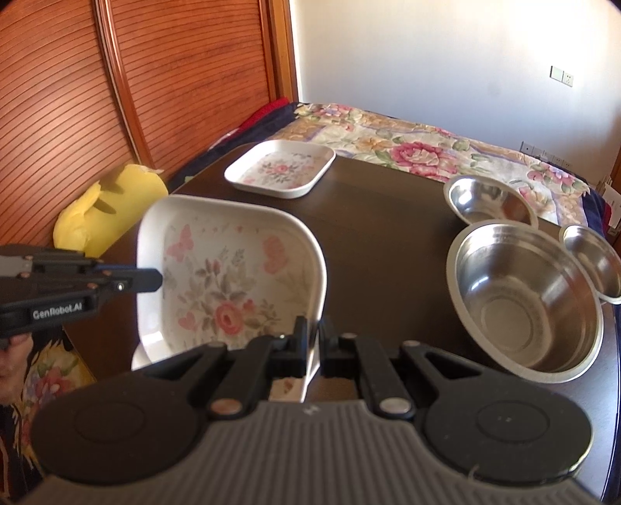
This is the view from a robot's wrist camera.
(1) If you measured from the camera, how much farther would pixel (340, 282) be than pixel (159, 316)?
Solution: 98 millimetres
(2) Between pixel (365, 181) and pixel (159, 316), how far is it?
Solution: 336 millimetres
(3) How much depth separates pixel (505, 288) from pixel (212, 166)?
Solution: 230 millimetres
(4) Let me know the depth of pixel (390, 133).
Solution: 1152 millimetres
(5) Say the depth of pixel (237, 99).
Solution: 1033 millimetres
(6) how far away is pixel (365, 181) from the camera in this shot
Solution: 418 millimetres
